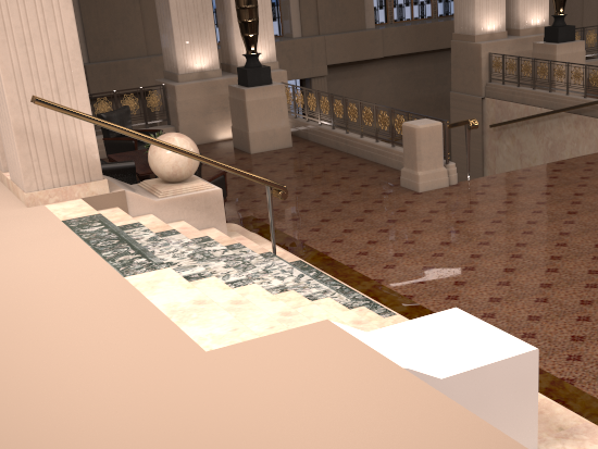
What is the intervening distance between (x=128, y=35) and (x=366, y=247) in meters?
13.7

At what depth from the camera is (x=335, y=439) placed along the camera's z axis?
4221mm

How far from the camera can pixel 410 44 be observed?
988 inches

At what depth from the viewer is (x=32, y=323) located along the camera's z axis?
19.6 ft

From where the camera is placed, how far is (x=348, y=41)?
79.5 feet

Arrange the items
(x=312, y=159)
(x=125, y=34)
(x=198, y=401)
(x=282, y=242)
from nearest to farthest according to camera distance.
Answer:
(x=198, y=401) → (x=282, y=242) → (x=312, y=159) → (x=125, y=34)

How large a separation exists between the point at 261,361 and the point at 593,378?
280cm

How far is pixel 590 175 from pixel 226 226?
5.09 meters

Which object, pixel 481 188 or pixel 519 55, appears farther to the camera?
pixel 519 55

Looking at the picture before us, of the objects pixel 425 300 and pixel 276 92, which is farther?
pixel 276 92

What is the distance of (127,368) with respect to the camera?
5198 mm

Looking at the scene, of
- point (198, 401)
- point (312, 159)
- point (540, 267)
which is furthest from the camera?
point (312, 159)

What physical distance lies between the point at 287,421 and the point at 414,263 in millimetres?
5153

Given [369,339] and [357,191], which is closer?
[369,339]

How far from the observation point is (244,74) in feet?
49.0

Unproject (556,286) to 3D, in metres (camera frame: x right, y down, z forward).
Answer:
(2.31, 0.55, 8.49)

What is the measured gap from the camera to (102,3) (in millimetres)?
21831

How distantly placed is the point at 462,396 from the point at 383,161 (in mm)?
8604

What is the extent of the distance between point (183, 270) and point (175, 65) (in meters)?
9.31

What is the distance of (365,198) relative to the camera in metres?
11.9

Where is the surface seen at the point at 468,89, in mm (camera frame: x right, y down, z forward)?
(3239, -2551, 18596)

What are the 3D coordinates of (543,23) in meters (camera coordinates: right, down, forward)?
(4.71, -3.84, 18.82)

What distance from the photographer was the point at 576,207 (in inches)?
426
